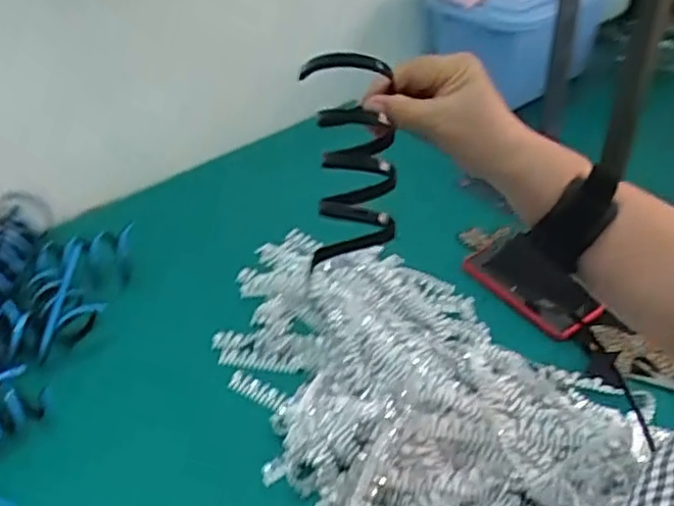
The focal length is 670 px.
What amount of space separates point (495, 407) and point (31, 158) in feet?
2.816

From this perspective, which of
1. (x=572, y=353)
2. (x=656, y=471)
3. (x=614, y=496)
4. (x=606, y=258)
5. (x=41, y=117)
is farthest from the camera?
(x=41, y=117)

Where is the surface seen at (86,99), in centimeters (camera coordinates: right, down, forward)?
(-35.3, -21.6, 94.9)

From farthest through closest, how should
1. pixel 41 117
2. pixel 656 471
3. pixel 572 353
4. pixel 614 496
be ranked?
pixel 41 117 → pixel 572 353 → pixel 614 496 → pixel 656 471

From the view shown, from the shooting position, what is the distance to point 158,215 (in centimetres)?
91.1

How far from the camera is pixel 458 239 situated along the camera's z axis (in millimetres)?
870

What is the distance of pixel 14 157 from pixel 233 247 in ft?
1.512

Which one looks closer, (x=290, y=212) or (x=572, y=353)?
(x=572, y=353)

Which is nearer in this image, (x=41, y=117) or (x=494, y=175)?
(x=494, y=175)

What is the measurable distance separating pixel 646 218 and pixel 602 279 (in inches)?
1.96

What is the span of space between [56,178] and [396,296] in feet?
2.194

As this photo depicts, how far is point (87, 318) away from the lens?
78.8 cm

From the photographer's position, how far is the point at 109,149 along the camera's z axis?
40.08 inches

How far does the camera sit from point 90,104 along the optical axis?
954 mm

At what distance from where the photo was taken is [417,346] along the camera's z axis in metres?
0.714

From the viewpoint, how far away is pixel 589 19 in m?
1.124

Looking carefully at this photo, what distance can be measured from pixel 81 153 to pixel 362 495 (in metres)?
0.731

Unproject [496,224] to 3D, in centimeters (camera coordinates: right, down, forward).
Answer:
(20.8, -3.7, 87.7)

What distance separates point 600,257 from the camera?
452 millimetres

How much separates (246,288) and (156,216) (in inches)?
6.78

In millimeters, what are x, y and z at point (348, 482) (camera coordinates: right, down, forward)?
(11, 210, 619)

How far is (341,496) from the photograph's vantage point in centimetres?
61.9
